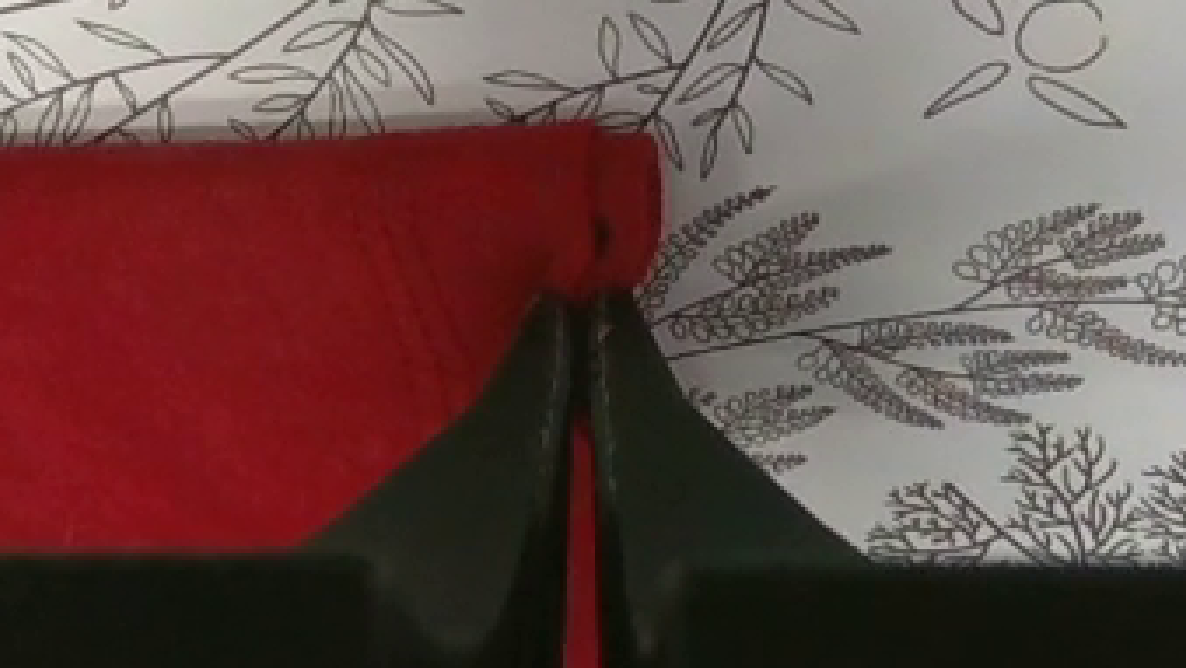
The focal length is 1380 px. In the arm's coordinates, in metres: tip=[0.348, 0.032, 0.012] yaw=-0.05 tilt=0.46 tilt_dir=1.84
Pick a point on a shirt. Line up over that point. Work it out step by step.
Shirt: at (1, 337)
Where the gripper would land: (589, 298)
Error right in the picture: about -0.069 m
Error up in the picture: about -0.007 m
Picture right, in the arm's axes = (cos(yaw), sin(yaw)) = (cos(-0.05), sin(-0.05)) = (0.999, -0.050)
Picture up, in the arm's axes = (-sin(yaw), cos(yaw)) = (0.050, 0.999)
Move = error right * picture right + error up * picture up = -0.069 * (0.999, -0.050) + (-0.007) * (0.050, 0.999) = (-0.069, -0.004) m
New position = tip + move = (0.348, 0.032) + (-0.069, -0.004) = (0.279, 0.028) m
Length of the move = sqrt((-0.069)^2 + (-0.004)^2) = 0.069 m
Lined up before moving (within 0.02 m)? 0.069 >= 0.02, so no
